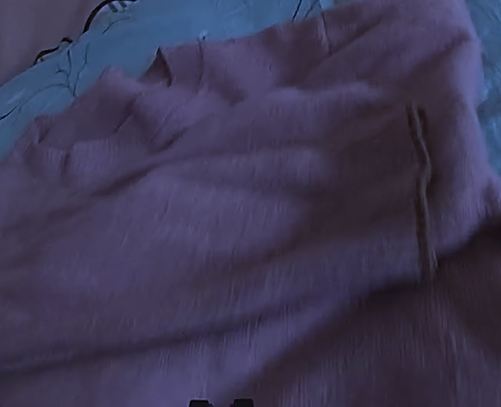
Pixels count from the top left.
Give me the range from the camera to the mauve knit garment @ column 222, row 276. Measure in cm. 20.2 cm
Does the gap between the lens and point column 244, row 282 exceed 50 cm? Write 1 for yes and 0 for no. 0
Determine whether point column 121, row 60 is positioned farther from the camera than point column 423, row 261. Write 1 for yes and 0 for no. 1
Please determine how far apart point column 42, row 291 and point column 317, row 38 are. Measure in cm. 22.7 cm
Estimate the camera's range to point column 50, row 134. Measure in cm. 36.5 cm
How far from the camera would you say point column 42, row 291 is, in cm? 24.8 cm
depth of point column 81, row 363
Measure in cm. 21.9 cm
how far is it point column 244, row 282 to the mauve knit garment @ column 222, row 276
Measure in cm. 1.2 cm
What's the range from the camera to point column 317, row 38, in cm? 29.1 cm
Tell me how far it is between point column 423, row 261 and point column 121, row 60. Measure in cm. 33.3 cm
